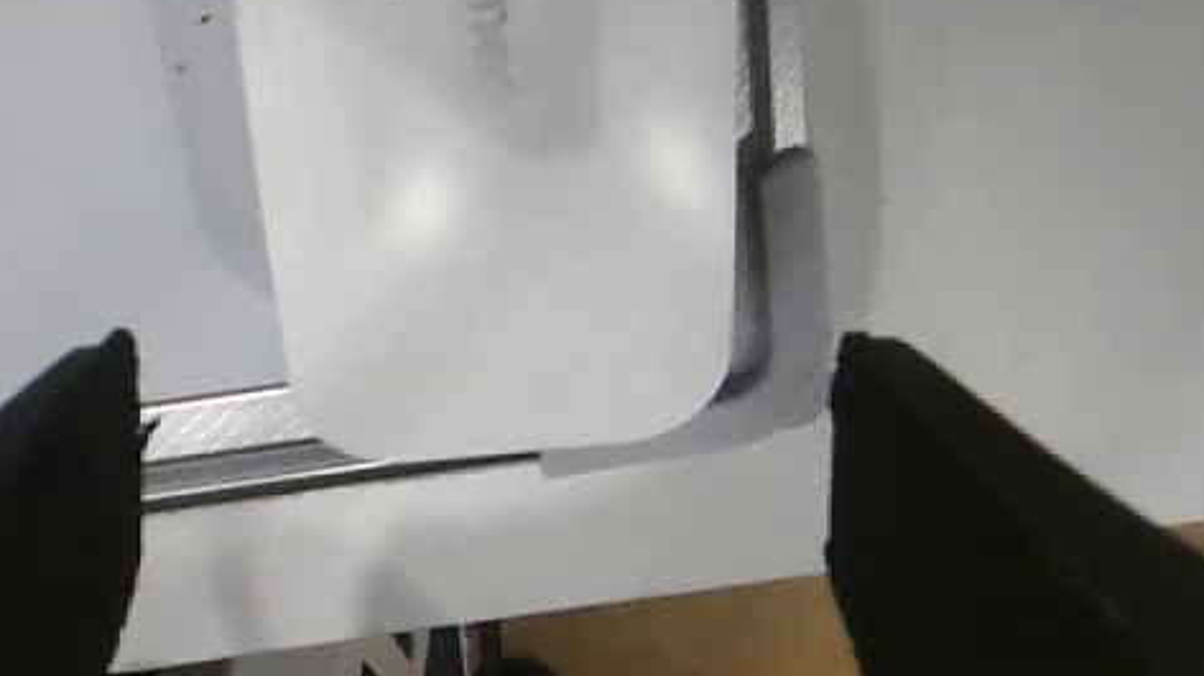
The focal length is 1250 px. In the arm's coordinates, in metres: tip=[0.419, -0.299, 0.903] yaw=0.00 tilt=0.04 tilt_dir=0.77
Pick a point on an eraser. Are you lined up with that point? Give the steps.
Eraser: pixel (488, 31)
Going straight down, the gripper lands at: (465, 237)
Error right in the picture ≈ 0.003 m
Error up in the picture ≈ 0.027 m
Picture right, in the arm's axes = (cos(yaw), sin(yaw)) = (cos(0.00), sin(0.00)) = (1.000, 0.000)
Picture up, in the arm's axes = (-sin(yaw), cos(yaw)) = (0.000, 1.000)
Move = error right × picture right + error up × picture up = 0.003 × (1.000, 0.000) + 0.027 × (0.000, 1.000) = (0.003, 0.027) m
New position = tip + move = (0.419, -0.299) + (0.003, 0.027) = (0.422, -0.272) m
Length of the move = √(0.003² + 0.027²) = 0.027 m
Lined up (within 0.02 m)? 0.027 ≥ 0.02, so no
